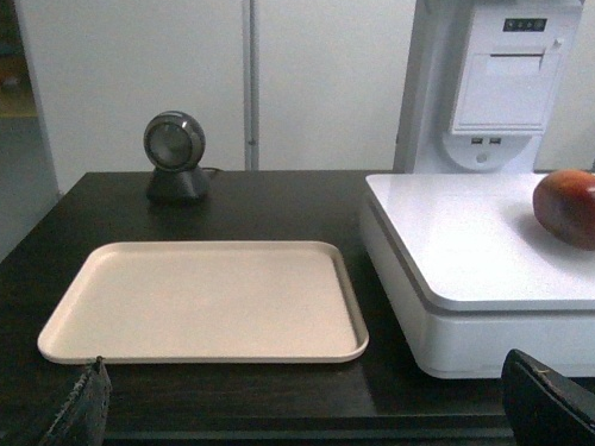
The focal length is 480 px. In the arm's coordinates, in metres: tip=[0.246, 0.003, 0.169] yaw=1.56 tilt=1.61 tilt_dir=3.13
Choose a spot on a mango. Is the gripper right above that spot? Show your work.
Mango: pixel (581, 208)
Where the gripper would land: below the picture
Gap right in the picture ≈ 0.255 m
Gap up in the picture ≈ 0.288 m
Picture right, in the arm's axes = (cos(yaw), sin(yaw)) = (cos(1.56), sin(1.56)) = (0.011, 1.000)
Picture up, in the arm's axes = (-sin(yaw), cos(yaw)) = (-1.000, 0.011)
Move = gap right · picture right + gap up · picture up = 0.255 · (0.011, 1.000) + 0.288 · (-1.000, 0.011) = (-0.285, 0.258) m
Target = tip + move = (0.246, 0.003) + (-0.285, 0.258) = (-0.039, 0.261) m
Length of the move = √((-0.285)² + 0.258²) = 0.384 m
Lined up (within 0.02 m)? 0.384 ≥ 0.02, so no
